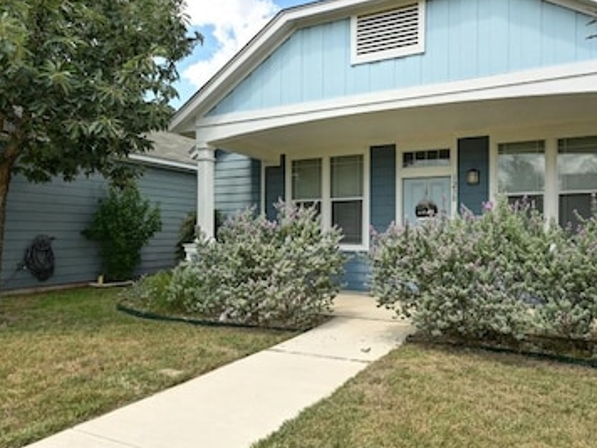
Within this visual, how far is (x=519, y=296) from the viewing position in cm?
440

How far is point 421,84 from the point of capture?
237 inches

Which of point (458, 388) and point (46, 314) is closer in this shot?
point (458, 388)

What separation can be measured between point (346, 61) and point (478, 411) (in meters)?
5.07

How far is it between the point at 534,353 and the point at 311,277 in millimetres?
2680

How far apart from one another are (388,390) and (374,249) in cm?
199

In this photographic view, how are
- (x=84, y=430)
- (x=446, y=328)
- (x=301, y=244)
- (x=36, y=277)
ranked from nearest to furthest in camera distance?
1. (x=84, y=430)
2. (x=446, y=328)
3. (x=301, y=244)
4. (x=36, y=277)

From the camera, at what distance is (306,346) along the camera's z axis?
5.03m

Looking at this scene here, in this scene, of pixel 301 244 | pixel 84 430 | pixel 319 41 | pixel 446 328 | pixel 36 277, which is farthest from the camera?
pixel 36 277

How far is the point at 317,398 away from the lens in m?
3.53

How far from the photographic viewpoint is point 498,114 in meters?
6.30

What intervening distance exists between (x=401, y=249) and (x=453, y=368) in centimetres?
139

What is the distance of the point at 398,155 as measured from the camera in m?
8.13

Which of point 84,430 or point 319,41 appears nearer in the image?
point 84,430

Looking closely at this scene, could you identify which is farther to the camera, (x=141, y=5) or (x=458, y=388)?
(x=141, y=5)

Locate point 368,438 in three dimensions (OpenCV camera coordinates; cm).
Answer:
(42, 126, 277)

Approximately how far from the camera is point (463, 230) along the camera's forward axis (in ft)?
15.6

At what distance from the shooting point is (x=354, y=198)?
863 centimetres

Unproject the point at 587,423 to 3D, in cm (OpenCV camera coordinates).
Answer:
(186, 128, 285)

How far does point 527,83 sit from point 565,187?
235cm

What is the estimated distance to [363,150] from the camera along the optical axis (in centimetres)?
848

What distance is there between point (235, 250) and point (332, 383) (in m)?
2.62

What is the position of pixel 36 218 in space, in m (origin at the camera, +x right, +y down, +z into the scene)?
(-5.03, -0.09, 10.09)
